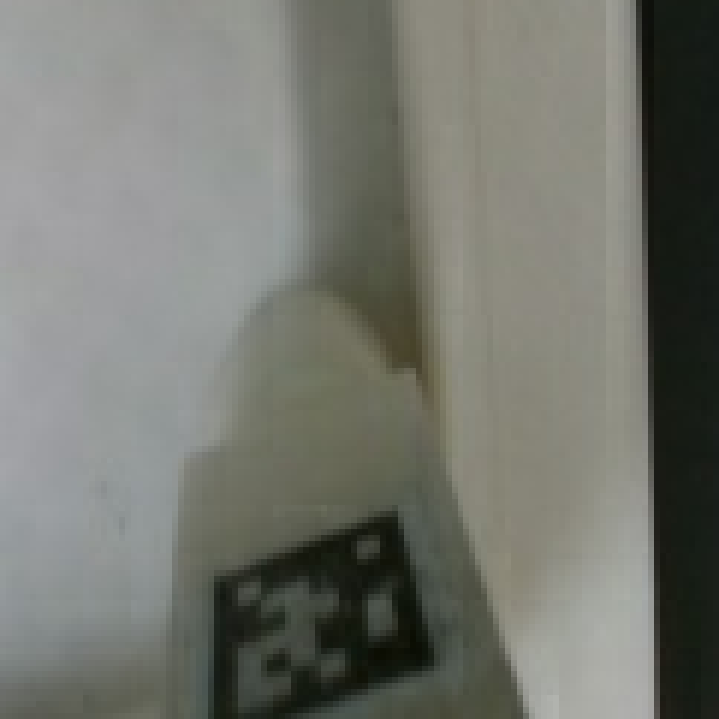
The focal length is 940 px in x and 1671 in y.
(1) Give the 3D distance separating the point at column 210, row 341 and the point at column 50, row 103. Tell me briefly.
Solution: Approximately 0.031 m.
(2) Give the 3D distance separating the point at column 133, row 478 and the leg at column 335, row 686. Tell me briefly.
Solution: Approximately 0.072 m.
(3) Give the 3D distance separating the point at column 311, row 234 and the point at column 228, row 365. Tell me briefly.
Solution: Approximately 0.017 m.
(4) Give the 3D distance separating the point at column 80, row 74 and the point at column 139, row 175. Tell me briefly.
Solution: Approximately 0.012 m.
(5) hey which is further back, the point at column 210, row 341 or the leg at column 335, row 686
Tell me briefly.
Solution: The point at column 210, row 341, I'd say.
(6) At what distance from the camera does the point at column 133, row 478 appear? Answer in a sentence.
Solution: The point at column 133, row 478 sits about 0.148 m away.
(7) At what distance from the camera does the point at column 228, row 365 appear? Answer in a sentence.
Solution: It's 0.146 m away.
